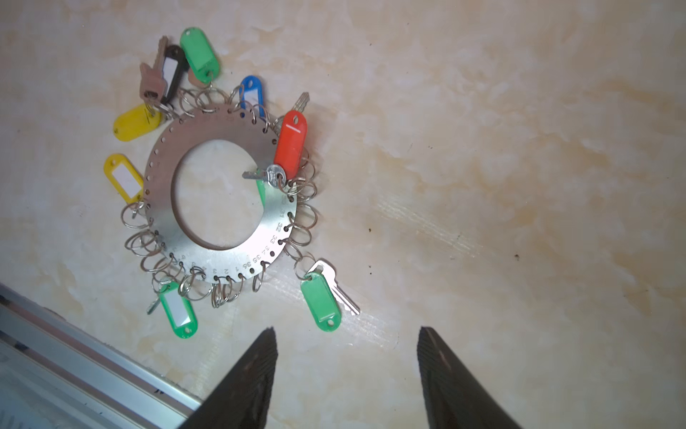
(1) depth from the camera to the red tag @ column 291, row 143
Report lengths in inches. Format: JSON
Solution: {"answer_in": 7.0}
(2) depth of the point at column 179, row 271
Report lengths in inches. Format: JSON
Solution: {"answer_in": 8.3}
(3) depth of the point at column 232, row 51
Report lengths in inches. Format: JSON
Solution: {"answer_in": 8.1}
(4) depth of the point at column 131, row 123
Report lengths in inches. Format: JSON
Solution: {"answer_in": 8.4}
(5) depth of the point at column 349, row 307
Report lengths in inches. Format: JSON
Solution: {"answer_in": 7.9}
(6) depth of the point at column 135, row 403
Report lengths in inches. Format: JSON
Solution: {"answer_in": 8.7}
